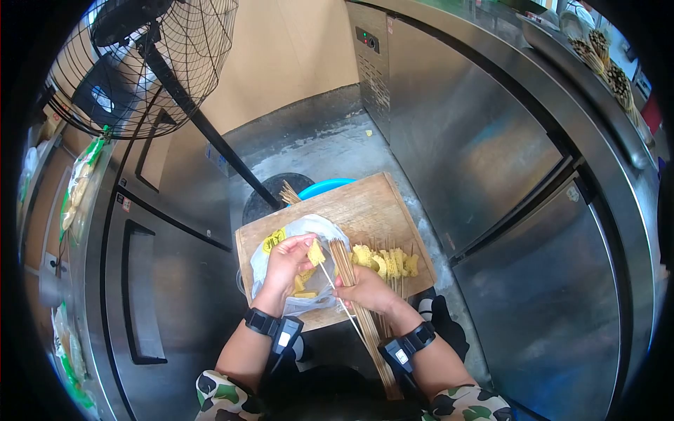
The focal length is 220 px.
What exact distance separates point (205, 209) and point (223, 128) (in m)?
0.507

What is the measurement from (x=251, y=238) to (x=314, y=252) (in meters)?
0.287

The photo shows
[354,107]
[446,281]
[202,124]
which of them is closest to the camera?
[202,124]

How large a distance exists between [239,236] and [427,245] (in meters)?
0.736

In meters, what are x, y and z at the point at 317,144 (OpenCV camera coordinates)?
(-0.159, -0.400, 1.167)

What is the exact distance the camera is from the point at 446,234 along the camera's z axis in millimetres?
669

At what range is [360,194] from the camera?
0.584 m

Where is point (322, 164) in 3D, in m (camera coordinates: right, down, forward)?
(-0.121, -0.269, 1.121)

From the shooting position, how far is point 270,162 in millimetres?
1168

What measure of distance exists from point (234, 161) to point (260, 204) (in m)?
0.396

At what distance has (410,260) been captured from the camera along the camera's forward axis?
1.532ft

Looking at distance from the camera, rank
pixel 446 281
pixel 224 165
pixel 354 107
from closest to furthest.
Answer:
pixel 446 281, pixel 224 165, pixel 354 107

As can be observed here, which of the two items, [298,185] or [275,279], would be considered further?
[298,185]

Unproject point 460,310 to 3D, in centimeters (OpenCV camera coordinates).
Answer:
(48.0, 40.0, 75.2)

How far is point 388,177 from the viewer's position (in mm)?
589

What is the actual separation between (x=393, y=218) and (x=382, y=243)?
73 millimetres

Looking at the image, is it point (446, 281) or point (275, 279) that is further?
point (446, 281)

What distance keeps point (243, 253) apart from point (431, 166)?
0.614 metres

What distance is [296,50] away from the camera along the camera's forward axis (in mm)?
728

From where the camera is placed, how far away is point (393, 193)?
22.39 inches

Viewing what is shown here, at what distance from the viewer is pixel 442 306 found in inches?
20.03

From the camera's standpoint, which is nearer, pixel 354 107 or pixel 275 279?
pixel 275 279

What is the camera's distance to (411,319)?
297mm
